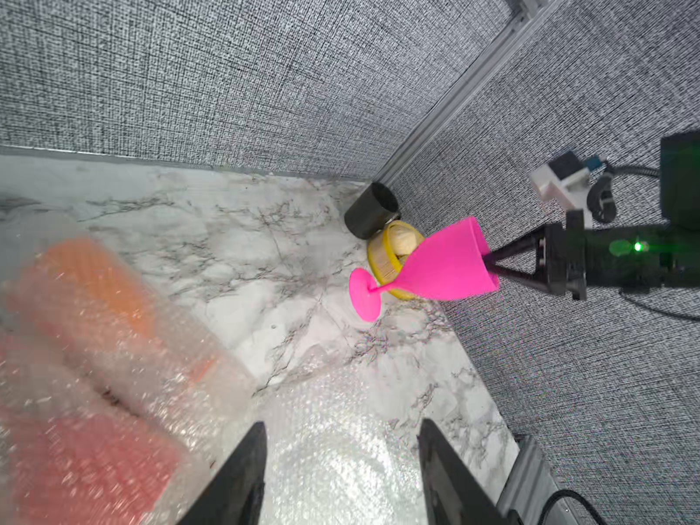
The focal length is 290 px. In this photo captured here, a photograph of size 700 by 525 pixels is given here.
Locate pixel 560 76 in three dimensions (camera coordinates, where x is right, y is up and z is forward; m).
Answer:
(0.405, 0.336, 0.592)

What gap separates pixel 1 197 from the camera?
30.1 centimetres

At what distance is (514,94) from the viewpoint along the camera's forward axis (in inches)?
25.33

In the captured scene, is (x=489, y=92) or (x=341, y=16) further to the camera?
(x=489, y=92)

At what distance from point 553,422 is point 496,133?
61.1 cm

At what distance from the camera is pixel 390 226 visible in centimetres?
65.0

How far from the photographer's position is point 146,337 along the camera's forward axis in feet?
0.831

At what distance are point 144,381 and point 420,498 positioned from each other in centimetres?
26.1

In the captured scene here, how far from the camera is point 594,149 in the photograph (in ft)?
1.868

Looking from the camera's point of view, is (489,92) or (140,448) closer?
(140,448)

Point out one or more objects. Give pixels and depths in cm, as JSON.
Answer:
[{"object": "black mug", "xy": [372, 214], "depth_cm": 61.5}]

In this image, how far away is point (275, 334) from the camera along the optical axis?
0.419 meters

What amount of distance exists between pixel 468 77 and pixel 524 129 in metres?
0.171

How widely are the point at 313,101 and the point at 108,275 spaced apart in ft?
1.441

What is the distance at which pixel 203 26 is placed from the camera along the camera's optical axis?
37.3 cm

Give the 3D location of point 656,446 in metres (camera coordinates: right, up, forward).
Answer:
(0.560, -0.316, 0.555)

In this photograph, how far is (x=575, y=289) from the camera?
0.299m

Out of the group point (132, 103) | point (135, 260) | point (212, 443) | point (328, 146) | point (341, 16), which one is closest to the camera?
point (212, 443)
